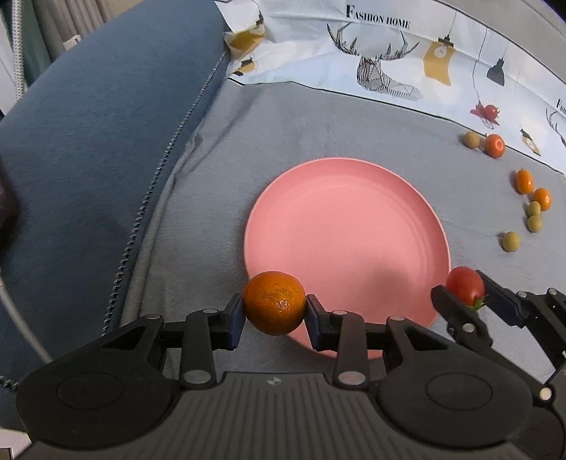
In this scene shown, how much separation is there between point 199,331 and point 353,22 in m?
0.554

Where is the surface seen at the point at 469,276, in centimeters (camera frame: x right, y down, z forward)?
(13.0, 2.7, 14.2)

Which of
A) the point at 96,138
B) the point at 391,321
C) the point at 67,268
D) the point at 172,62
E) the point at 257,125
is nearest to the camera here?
the point at 391,321

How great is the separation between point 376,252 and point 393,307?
2.22 inches

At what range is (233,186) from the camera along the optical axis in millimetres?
274

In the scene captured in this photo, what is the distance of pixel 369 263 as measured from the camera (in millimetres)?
240

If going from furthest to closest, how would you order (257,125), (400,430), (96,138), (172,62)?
(257,125)
(172,62)
(96,138)
(400,430)

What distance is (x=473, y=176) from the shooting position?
0.976 ft

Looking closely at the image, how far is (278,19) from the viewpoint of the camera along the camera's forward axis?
37.4 cm

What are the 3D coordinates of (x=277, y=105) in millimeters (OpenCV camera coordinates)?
(1, -183, 337)

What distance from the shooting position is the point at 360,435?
0.040 metres

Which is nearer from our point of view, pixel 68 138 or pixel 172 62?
pixel 68 138

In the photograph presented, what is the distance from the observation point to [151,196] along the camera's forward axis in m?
0.246

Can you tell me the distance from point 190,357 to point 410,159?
0.341m

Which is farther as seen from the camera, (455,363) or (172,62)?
(172,62)

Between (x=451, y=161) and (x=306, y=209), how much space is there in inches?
9.54

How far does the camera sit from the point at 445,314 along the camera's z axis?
13.9 cm

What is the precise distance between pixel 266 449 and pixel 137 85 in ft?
0.910

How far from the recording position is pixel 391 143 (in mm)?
317

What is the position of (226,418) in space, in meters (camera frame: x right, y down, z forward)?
(-0.011, 0.039, 0.045)

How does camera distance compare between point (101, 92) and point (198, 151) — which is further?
point (198, 151)

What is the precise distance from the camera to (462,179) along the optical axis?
29.4 cm

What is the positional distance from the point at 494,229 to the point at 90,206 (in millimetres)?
441
